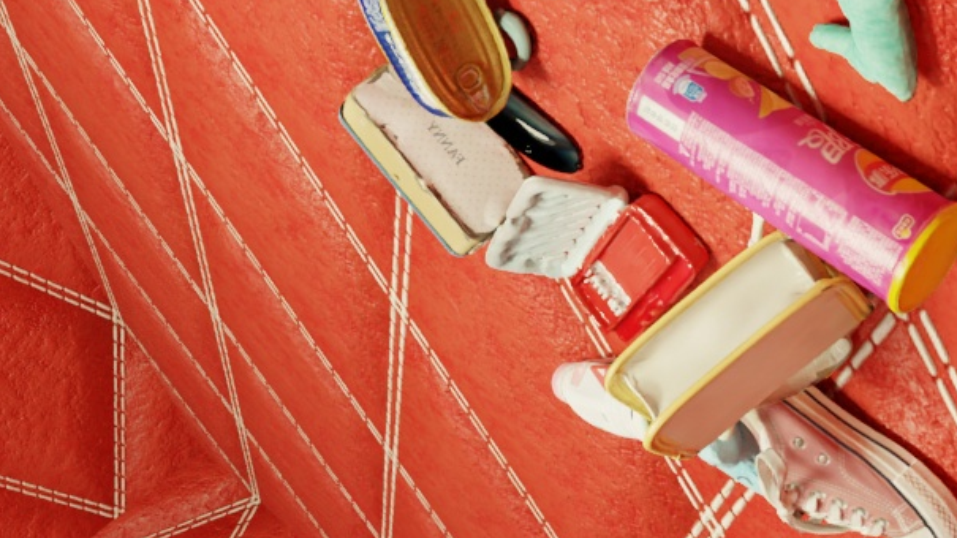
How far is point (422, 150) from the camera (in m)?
1.186
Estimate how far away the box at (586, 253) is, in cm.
115.4
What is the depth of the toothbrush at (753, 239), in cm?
99.4
